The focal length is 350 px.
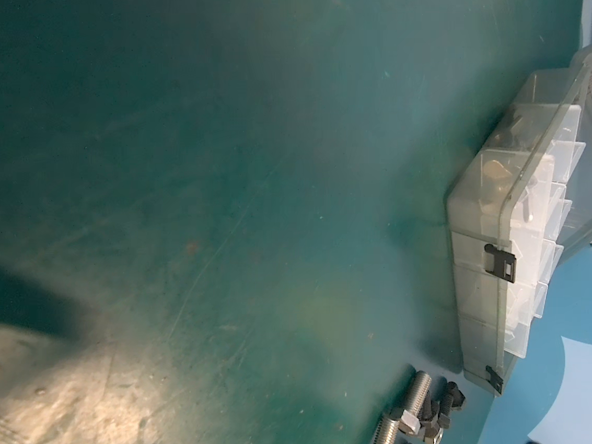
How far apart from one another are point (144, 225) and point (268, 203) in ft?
0.15

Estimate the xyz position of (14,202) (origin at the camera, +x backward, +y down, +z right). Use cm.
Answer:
(-9.4, -0.4, -6.6)

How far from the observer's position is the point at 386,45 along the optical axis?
0.17 metres

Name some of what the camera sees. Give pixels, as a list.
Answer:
- open clear organizer box (478, 261)

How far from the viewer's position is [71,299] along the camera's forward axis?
107mm

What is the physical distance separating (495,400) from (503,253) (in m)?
0.63

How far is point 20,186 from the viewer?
0.09 meters

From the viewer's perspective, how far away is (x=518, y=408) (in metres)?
0.66

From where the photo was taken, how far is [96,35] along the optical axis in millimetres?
96

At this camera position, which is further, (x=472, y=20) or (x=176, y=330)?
(x=472, y=20)

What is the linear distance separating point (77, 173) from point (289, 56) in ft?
0.26

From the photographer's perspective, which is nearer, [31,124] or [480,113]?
[31,124]

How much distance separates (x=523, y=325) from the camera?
35.7 cm

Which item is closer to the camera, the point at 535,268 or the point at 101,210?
the point at 101,210

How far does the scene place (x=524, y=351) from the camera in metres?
0.39

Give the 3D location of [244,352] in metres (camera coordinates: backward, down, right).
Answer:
(-0.155, 0.054, -0.021)

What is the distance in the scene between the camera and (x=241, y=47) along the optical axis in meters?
0.12

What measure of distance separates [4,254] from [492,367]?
40.6 centimetres
